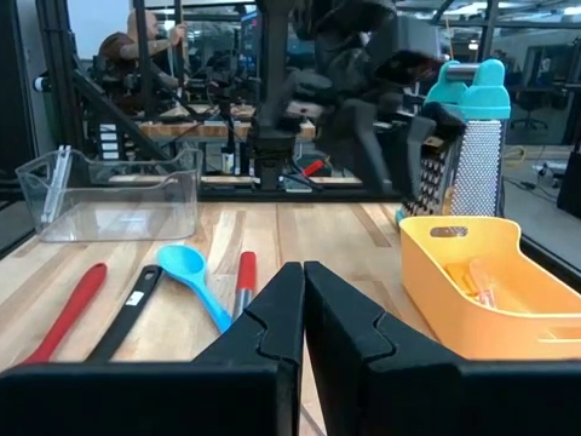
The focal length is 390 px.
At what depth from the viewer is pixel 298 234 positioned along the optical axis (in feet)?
2.024

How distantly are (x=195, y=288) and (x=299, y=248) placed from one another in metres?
0.182

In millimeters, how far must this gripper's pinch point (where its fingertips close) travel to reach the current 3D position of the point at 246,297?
318

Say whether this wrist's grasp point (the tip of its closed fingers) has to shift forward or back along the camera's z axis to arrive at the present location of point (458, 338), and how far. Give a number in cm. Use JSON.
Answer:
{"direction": "forward", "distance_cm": 22.8}

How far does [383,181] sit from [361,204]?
1.487 ft

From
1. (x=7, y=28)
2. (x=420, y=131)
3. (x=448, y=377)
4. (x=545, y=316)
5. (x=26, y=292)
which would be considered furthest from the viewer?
(x=7, y=28)

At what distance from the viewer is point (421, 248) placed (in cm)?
39.6

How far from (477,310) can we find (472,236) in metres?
0.195

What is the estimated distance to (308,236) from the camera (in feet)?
1.994

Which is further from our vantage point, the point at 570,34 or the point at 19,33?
the point at 570,34

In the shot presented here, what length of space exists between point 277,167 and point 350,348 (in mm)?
708

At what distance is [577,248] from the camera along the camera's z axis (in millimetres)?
2690

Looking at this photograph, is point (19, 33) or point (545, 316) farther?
point (19, 33)

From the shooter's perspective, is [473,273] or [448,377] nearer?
[448,377]

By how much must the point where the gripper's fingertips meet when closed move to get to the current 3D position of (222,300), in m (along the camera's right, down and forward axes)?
(-0.082, 0.073, 0.325)

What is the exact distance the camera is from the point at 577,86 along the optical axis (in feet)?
11.946

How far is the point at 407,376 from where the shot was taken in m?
0.044

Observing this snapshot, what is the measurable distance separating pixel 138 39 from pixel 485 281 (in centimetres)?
141.4

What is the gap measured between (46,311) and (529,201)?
3.982 meters

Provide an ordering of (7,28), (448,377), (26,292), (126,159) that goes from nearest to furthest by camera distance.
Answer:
(448,377) → (26,292) → (126,159) → (7,28)

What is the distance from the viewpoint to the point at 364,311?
0.075 metres

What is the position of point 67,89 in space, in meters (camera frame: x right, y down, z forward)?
(-0.379, -0.219, 0.650)

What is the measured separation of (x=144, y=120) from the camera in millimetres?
1687

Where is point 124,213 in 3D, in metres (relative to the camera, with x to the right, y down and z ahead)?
(-0.241, -0.006, 0.562)

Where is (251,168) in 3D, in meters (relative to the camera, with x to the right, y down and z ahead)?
(-0.084, -0.104, 0.836)

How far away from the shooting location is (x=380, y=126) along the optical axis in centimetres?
34.0

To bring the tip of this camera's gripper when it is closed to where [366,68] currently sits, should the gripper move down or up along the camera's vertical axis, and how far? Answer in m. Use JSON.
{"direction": "up", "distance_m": 0.139}
